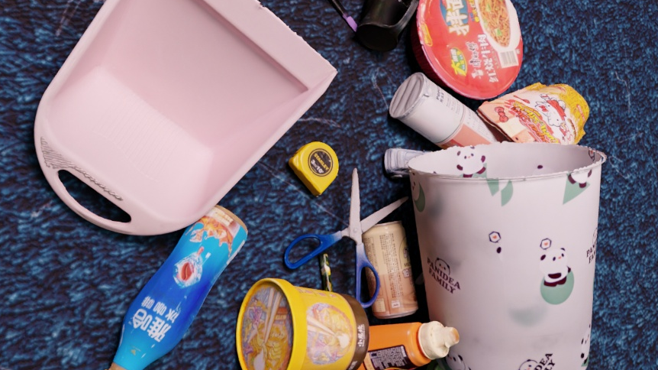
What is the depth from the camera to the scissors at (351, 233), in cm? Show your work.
Edges: (408, 198), (356, 299)
Physical size across the view ≈ 13.8 cm
Size in pixels = √((408 - 356)² + (299 - 198)²) = 114 px
Focal length ≈ 700 px
Depth = focal length · physical size / size in pixels = 700 · 13.8 / 114 = 84.7 cm
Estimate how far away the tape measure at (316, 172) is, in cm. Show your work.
Edges: (301, 146), (331, 183)
Physical size across the view ≈ 5.9 cm
Size in pixels = √((331 - 301)² + (183 - 146)²) = 48 px
Depth = focal length · physical size / size in pixels = 700 · 5.9 / 48 = 86.0 cm
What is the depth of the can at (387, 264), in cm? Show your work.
Edges: (379, 223), (396, 318)
Physical size across the view ≈ 12.1 cm
Size in pixels = √((396 - 379)² + (318 - 223)²) = 97 px
Depth = focal length · physical size / size in pixels = 700 · 12.1 / 97 = 87.3 cm
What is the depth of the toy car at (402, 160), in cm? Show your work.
Edges: (385, 151), (427, 151)
Physical size across the view ≈ 5.8 cm
Size in pixels = 427 - 385 = 42 px
Depth = focal length · physical size / size in pixels = 700 · 5.8 / 42 = 96.7 cm
